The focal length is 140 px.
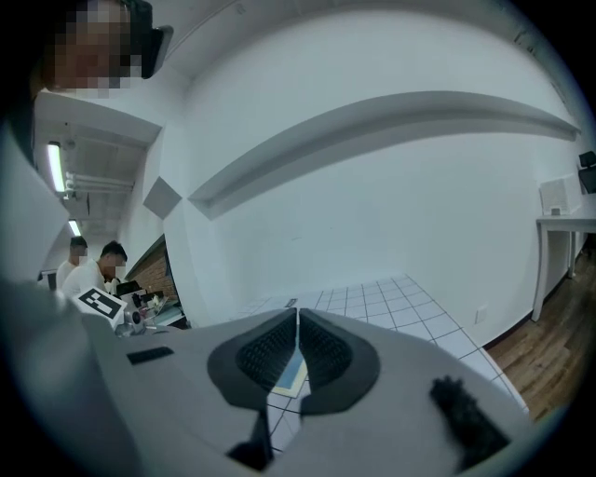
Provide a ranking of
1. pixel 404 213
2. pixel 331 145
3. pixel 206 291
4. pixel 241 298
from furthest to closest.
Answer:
pixel 241 298
pixel 206 291
pixel 331 145
pixel 404 213

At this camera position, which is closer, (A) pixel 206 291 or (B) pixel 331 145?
(B) pixel 331 145

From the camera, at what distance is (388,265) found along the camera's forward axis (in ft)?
1.752

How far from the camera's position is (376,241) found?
0.545 metres

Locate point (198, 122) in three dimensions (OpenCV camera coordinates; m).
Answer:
(-0.683, -0.771, 0.663)

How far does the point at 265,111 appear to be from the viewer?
500mm

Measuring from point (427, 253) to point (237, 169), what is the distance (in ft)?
3.124

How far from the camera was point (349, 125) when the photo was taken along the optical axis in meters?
0.505

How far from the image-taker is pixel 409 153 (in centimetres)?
45.9

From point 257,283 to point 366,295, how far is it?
22.12 inches

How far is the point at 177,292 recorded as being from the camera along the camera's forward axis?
0.864m

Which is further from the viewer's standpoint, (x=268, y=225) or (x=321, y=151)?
(x=268, y=225)

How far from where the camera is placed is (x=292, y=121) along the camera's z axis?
18.18 inches

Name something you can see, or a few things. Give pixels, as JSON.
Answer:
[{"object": "notebook", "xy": [291, 374]}]

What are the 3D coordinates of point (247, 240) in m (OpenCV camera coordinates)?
(-0.293, 0.020, 0.747)

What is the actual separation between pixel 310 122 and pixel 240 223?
0.601 meters

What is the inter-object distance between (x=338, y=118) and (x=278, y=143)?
0.270 meters

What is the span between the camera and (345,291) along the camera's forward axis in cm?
55.6
